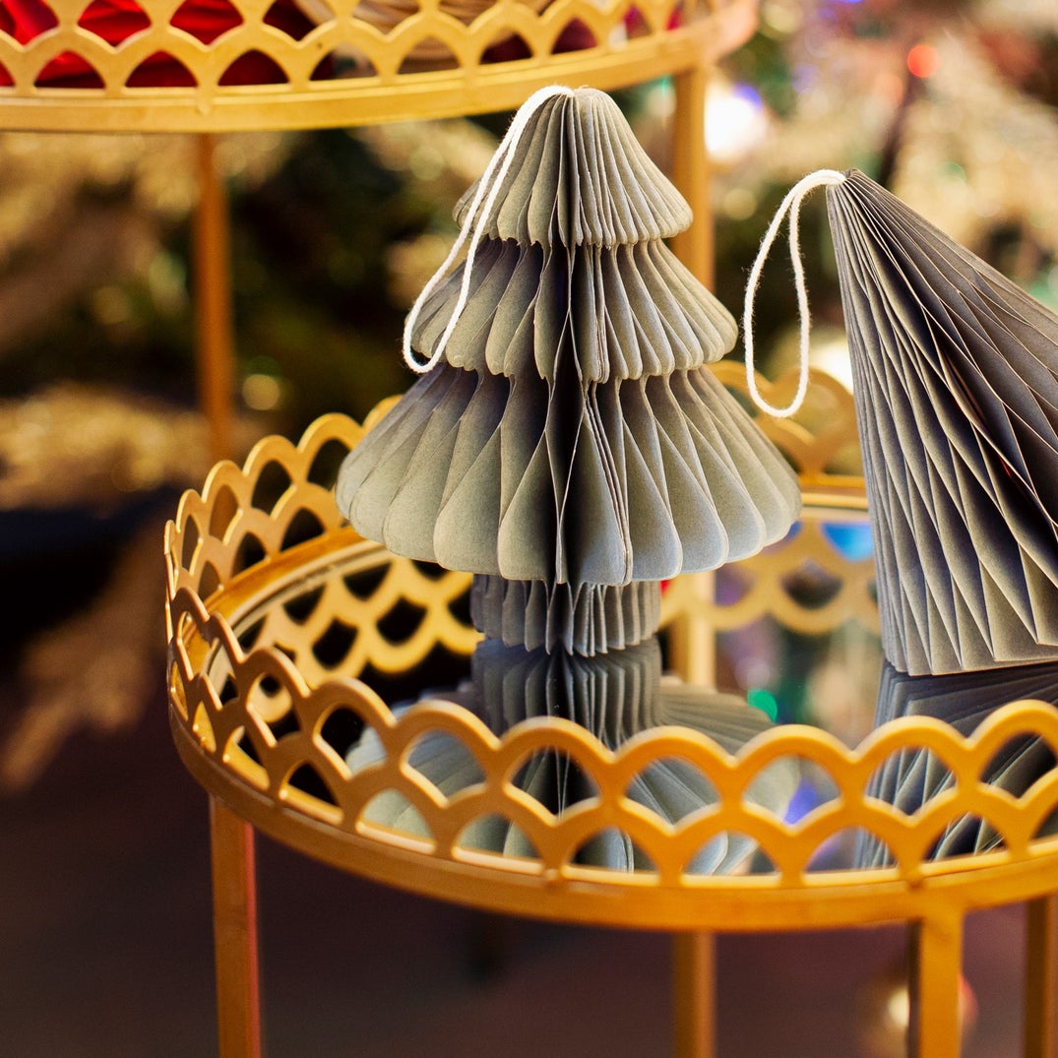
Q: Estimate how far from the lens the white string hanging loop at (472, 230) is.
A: 58.1 centimetres
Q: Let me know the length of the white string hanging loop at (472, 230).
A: 6.5 centimetres
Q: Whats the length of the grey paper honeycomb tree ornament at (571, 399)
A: 11.6 centimetres
